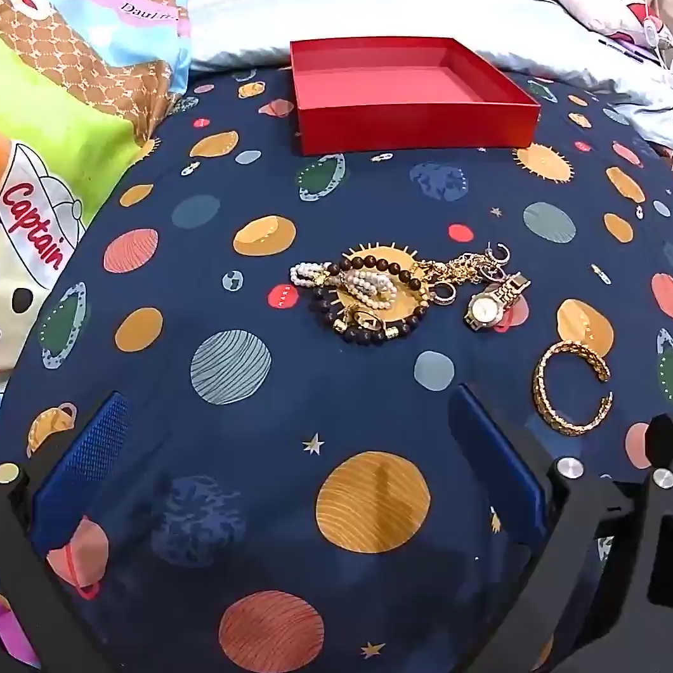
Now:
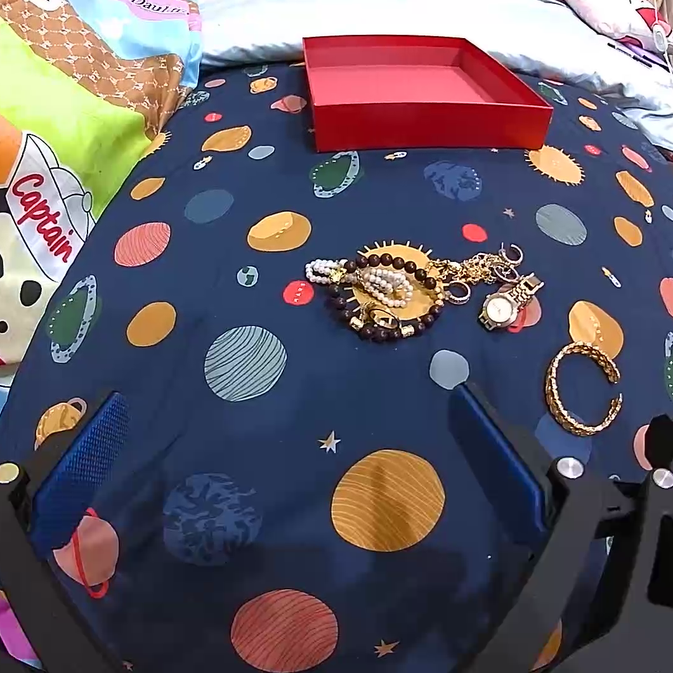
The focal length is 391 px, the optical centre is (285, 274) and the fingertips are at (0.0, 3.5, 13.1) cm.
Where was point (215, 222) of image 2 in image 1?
[202, 227]
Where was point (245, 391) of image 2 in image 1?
[230, 394]
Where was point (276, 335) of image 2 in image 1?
[261, 339]
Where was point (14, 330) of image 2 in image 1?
[6, 337]
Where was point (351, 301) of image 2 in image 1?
[335, 303]
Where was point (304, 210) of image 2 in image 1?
[289, 214]
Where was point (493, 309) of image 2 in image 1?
[479, 309]
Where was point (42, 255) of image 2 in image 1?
[33, 262]
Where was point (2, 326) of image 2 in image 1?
out of view
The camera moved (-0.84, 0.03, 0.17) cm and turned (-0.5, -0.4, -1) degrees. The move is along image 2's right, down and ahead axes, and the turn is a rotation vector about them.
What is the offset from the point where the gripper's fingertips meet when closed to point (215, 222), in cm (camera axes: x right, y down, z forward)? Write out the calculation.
In image 1: (202, 227)
Lens distortion: small
Corrected for the turn = (202, 227) rotated by (0.5, 0.4, 1) degrees = (206, 222)
Parallax in x = 206 - 215 = -9 px, too small to triangulate
Estimated depth: about 29.7 cm
Right of the camera = (x - centre x) * depth / focal length = (215 - 285) * 29.7 / 391 = -5.3 cm
Down from the camera = (y - centre y) * depth / focal length = (222 - 274) * 29.7 / 391 = -3.9 cm
From the fingertips = (right, down, depth) - fingertips = (-5.3, -3.9, 29.7) - (0.0, 3.5, 13.1) = (-5.3, -7.4, 16.6) cm
Would closing now pinch that exact spot? no
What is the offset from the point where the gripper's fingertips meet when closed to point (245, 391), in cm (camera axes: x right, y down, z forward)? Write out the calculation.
In image 1: (230, 394)
Lens distortion: too large to triangulate
Estimated depth: about 20.4 cm
Right of the camera: about -2.2 cm
Down from the camera: about 6.4 cm
From the fingertips = (right, down, depth) - fingertips = (-2.2, 6.4, 20.4) - (0.0, 3.5, 13.1) = (-2.2, 2.9, 7.3) cm
Would closing now pinch that exact spot? no
